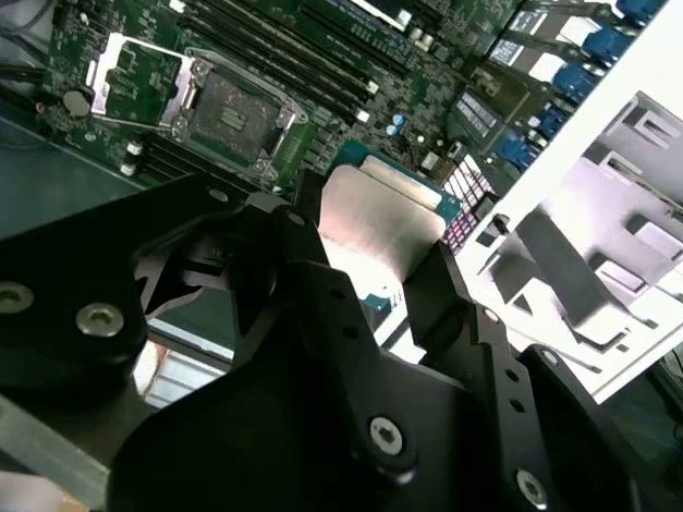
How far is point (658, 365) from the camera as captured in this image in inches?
45.92

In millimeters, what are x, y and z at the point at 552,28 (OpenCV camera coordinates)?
(151, -163, 305)

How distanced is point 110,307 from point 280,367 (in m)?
0.029

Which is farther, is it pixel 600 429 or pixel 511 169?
pixel 511 169

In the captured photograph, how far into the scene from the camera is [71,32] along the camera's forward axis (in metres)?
0.314

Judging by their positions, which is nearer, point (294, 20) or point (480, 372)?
point (480, 372)

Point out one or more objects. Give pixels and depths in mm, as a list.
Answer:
- empty cpu socket (234, 107): 337 mm

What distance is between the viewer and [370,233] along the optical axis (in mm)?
150

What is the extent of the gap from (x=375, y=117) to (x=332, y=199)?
0.216 meters

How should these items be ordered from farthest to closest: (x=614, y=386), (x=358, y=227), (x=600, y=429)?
(x=614, y=386), (x=358, y=227), (x=600, y=429)

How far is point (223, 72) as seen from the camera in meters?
0.323

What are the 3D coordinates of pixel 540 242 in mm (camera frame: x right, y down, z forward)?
(173, -12, 373)

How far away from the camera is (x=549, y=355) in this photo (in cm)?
11.4

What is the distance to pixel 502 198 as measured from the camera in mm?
211

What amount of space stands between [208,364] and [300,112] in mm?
200

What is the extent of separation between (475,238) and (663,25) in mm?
114

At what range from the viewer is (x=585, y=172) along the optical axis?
37.1 centimetres

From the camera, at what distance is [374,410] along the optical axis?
0.067m
